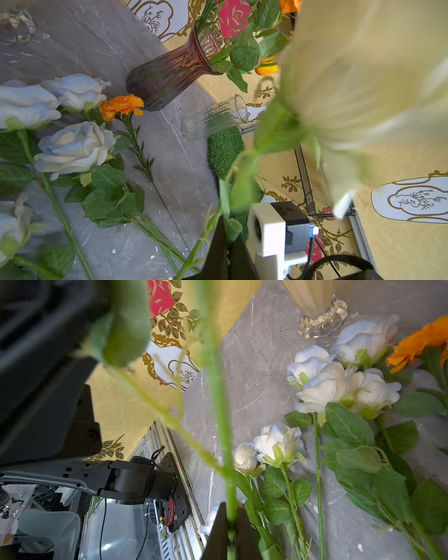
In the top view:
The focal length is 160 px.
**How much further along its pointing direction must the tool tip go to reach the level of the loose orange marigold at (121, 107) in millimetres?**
approximately 219 mm

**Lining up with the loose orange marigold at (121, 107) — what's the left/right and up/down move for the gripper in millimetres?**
192 mm to the left, 2 mm up

